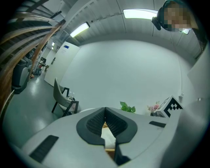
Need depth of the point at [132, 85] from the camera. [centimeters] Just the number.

64.0

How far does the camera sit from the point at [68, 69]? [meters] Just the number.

1.703

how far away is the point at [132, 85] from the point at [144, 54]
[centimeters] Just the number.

64.2

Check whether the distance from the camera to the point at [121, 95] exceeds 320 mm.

yes

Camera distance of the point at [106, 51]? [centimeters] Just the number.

105.8

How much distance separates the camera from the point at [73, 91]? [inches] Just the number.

44.8

